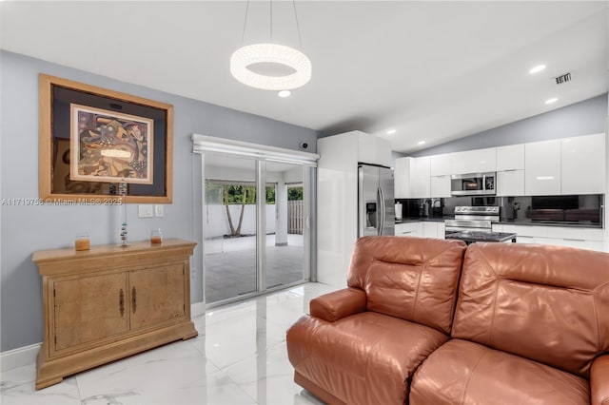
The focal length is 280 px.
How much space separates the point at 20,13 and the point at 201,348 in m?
2.80

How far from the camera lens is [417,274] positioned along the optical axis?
1.95 meters

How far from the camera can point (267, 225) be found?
4.03 m

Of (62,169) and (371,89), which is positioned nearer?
(62,169)

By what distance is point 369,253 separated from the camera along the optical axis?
229 cm

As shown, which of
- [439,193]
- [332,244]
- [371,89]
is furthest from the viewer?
[439,193]

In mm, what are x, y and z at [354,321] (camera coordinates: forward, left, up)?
(1814, -320, -765)

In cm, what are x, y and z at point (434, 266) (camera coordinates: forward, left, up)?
(191, -88, -43)

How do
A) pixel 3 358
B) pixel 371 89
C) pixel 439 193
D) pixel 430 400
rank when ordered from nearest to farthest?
pixel 430 400 < pixel 3 358 < pixel 371 89 < pixel 439 193

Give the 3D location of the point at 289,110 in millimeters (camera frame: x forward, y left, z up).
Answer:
(3799, 198, 1231)

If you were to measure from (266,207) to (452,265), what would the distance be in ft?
8.69

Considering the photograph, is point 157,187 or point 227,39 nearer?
point 227,39

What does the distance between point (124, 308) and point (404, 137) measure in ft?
16.6

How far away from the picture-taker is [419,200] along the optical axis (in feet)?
21.7

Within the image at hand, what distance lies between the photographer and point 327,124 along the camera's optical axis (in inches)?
173

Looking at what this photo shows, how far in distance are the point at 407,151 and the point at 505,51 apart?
11.8 ft

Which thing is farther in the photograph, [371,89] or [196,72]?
[371,89]

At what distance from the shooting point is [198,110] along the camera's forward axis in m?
3.25

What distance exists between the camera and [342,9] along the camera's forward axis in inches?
86.0

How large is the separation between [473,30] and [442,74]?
707 mm

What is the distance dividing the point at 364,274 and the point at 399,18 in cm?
212

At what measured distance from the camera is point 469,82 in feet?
11.7

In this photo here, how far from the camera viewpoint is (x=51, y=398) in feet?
6.05
